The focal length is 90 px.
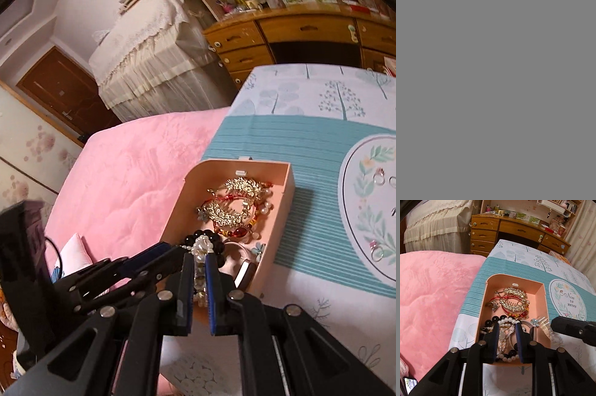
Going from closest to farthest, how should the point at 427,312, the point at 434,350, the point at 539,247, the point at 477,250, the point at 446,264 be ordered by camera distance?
the point at 434,350
the point at 427,312
the point at 446,264
the point at 539,247
the point at 477,250

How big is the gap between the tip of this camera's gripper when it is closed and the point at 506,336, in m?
0.04

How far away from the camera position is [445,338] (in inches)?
10.19

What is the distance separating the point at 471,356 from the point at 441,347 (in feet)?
0.90

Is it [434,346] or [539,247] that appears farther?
[539,247]

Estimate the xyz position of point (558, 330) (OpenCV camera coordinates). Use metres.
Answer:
(0.069, 0.037, 0.086)

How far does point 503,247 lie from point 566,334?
0.40m

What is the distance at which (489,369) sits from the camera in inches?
5.20

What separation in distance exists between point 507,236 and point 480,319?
1040mm

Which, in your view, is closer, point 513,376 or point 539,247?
point 513,376

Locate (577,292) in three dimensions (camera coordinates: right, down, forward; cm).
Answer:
(34.6, -2.7, 29.3)

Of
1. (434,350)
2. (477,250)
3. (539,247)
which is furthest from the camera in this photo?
(477,250)

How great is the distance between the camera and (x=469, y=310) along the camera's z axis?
0.637 ft

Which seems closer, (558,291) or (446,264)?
(558,291)

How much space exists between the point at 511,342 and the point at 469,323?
0.09 m

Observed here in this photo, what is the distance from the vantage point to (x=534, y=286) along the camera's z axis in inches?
8.41

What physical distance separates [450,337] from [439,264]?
1.356ft

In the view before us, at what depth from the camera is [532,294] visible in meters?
0.24

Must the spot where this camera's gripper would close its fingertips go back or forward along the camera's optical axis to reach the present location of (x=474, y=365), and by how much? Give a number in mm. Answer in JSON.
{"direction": "back", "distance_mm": 78}

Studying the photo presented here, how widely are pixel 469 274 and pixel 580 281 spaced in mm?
599

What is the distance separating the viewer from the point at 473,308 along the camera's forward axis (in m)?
0.20

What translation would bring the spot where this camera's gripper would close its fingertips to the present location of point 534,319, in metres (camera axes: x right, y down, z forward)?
(0.067, 0.005, 0.055)

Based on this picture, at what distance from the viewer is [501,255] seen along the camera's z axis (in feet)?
1.09

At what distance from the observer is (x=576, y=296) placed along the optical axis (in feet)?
0.92

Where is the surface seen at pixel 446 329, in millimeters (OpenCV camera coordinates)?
(-185, 108, 277)

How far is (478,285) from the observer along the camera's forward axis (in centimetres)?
23.6

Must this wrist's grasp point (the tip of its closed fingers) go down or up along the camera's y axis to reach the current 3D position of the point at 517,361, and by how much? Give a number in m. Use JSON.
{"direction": "down", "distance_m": 0.069}
